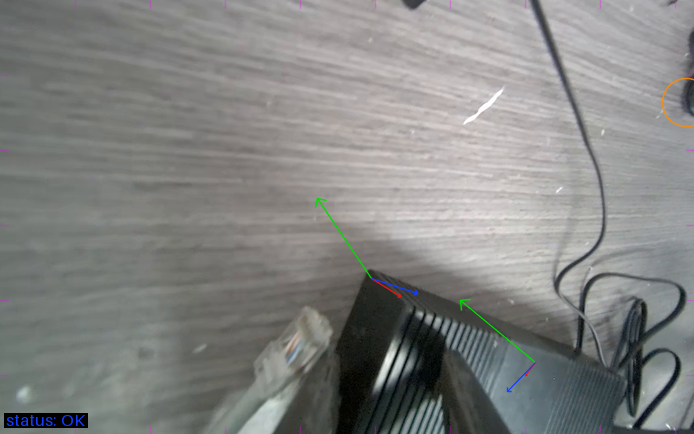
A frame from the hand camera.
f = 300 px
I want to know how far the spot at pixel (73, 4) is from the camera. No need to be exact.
Maybe 8 cm.

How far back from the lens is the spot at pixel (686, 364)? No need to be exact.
I'd say 21 cm.

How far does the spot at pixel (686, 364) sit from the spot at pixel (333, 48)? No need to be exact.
Roughly 34 cm.

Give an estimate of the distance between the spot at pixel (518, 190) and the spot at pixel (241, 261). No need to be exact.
About 12 cm.

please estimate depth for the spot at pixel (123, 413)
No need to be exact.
Roughly 10 cm from the viewpoint.

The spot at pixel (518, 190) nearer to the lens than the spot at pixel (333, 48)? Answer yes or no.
No.

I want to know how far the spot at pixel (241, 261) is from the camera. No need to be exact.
It's roughly 10 cm from the lens.

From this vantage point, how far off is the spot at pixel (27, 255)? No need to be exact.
Estimated at 8 cm.

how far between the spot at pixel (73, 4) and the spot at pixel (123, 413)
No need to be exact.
10 cm

